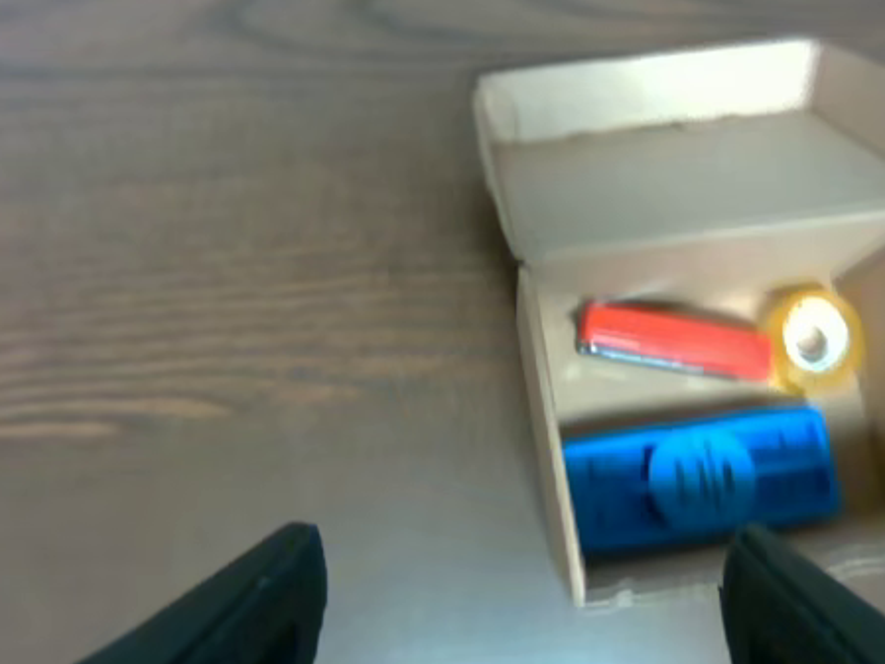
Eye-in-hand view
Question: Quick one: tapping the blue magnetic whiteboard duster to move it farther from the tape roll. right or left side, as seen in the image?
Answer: right

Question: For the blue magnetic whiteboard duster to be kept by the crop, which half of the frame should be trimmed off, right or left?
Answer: left

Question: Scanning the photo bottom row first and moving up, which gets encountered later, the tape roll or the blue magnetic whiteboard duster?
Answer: the tape roll

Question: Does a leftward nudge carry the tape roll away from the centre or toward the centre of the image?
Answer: toward the centre

